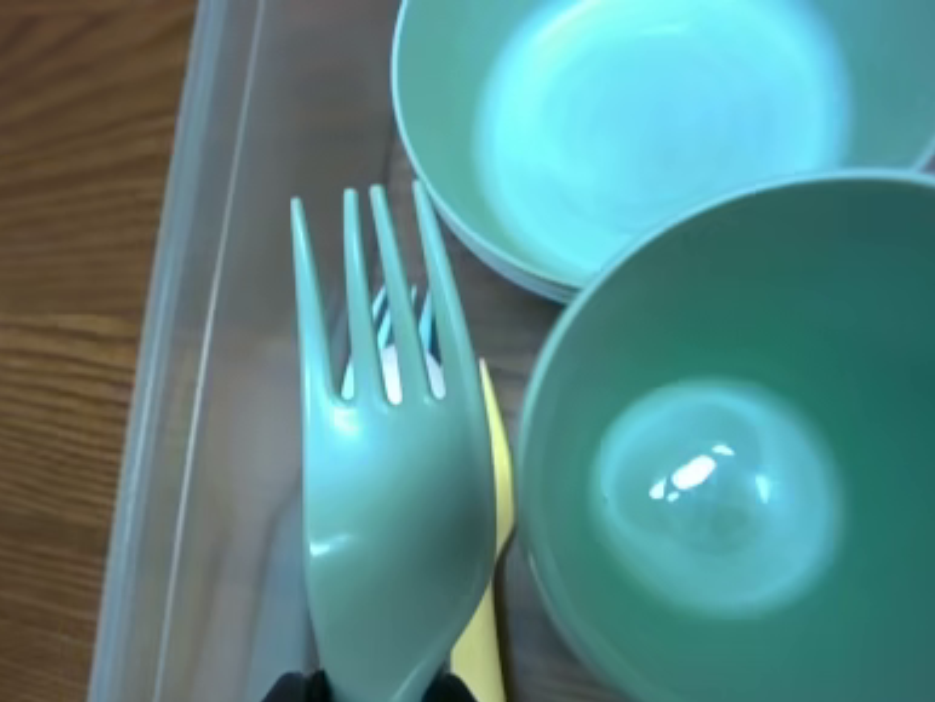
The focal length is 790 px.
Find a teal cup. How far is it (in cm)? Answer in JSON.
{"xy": [834, 427], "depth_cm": 15.1}
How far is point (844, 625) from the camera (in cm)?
13.7
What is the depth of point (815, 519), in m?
0.163
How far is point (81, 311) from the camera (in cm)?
28.4
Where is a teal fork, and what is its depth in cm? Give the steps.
Position in the image: (398, 456)
Endpoints: (306, 531), (493, 524)
Apparent size = √((493 − 306)² + (531 − 524)²) = 187 px
Actual size ≈ 2.3 cm
Distance from the camera = focal length × actual size ÷ apparent size = 790 × 2.3 ÷ 187 = 9.7 cm
